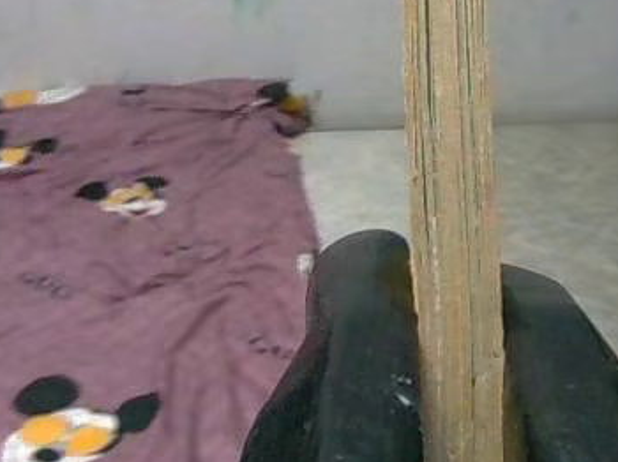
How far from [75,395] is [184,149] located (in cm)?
55.6

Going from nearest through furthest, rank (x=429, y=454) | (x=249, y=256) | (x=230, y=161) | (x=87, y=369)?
1. (x=429, y=454)
2. (x=87, y=369)
3. (x=249, y=256)
4. (x=230, y=161)

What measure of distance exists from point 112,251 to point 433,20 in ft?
2.87

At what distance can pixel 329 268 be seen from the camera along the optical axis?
0.09 metres

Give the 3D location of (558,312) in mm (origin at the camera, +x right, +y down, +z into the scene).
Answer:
(25, 8, 69)

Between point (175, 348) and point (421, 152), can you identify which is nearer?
point (421, 152)

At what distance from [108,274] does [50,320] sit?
9.1 cm

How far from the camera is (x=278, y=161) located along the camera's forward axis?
3.805ft

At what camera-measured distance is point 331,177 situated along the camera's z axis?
115.4cm

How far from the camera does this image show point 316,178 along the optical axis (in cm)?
115.5

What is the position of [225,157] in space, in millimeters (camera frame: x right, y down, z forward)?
(-130, -116, 1157)

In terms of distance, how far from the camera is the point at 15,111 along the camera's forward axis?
4.035 feet

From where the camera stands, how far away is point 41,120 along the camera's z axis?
120.9cm

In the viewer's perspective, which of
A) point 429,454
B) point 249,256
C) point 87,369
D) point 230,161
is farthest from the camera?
point 230,161

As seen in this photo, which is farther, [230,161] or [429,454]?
[230,161]

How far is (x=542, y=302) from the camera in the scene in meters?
0.07

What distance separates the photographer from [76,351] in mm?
745

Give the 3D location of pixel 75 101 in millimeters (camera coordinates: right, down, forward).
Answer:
(-387, -217, 1255)

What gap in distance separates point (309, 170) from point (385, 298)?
1.12 m

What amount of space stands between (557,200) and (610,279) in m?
0.24

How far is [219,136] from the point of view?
121.3cm

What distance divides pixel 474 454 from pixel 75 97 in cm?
128.7
